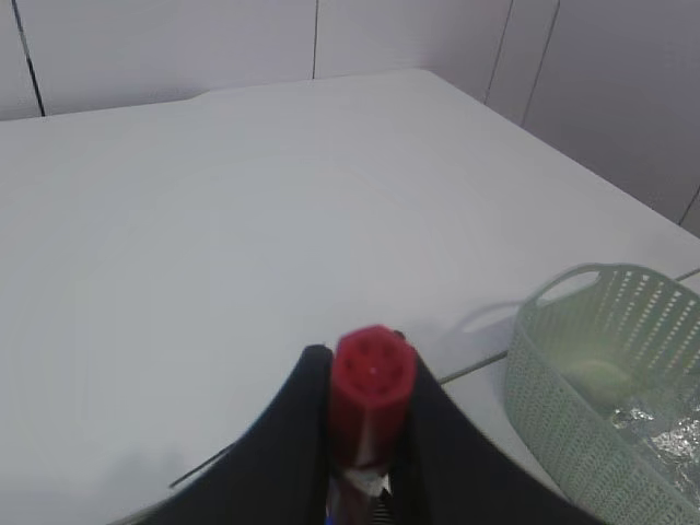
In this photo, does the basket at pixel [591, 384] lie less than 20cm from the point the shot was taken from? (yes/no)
No
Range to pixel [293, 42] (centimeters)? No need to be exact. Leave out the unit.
81
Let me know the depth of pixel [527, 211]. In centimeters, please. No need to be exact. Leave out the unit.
63
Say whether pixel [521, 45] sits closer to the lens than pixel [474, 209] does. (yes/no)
No
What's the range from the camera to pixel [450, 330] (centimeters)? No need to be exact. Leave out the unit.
47
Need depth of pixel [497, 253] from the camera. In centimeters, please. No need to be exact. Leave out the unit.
56
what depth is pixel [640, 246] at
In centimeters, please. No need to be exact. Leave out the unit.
60
